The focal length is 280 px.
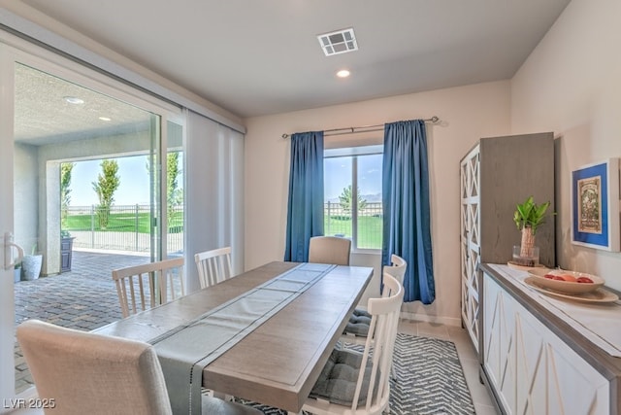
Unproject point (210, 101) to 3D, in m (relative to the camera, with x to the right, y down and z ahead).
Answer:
(-1.22, -1.28, 3.35)

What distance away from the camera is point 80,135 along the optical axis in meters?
2.22

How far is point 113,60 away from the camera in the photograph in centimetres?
224

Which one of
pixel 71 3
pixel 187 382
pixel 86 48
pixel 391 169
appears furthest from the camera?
pixel 391 169

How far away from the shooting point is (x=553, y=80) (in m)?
1.96

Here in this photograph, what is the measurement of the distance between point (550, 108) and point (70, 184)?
3642mm

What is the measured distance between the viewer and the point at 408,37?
210 centimetres

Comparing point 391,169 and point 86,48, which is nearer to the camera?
point 86,48

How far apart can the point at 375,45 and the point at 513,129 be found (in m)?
1.68

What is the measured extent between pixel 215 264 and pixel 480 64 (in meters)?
2.93

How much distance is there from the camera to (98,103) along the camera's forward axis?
7.43 ft

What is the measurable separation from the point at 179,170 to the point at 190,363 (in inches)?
98.1

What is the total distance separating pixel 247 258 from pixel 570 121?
3.58 m

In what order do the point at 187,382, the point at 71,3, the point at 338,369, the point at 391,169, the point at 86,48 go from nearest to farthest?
the point at 187,382 → the point at 338,369 → the point at 71,3 → the point at 86,48 → the point at 391,169

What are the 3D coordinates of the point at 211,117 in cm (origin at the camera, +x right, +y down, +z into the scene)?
(-117, -106, 325)

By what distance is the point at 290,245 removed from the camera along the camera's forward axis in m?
3.54

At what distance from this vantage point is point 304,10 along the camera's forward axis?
1812 millimetres

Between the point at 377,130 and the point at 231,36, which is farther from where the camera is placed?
the point at 377,130

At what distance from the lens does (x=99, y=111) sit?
2.30m

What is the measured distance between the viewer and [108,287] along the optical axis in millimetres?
2398

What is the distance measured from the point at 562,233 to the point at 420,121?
1696 mm

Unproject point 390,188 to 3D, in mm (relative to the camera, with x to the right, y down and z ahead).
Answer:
(912, -221, 3150)

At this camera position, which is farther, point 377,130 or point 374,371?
point 377,130
